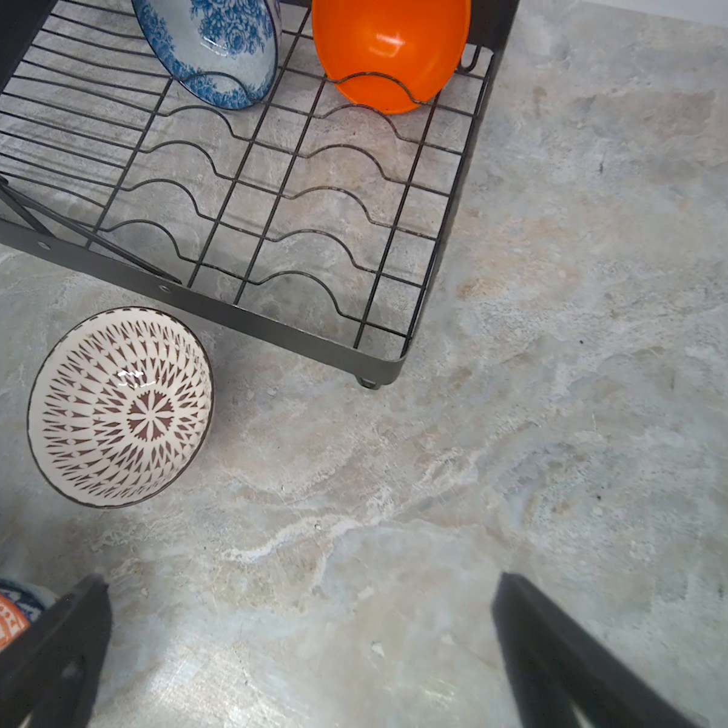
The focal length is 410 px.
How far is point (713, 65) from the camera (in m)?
0.332
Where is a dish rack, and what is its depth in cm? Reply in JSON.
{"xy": [271, 216], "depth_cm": 32.2}
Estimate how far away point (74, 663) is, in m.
0.078
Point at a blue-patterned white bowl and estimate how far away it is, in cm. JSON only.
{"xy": [210, 39], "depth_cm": 34.1}
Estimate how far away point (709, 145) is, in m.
0.315
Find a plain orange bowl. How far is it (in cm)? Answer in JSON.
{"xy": [404, 39], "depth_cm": 30.3}
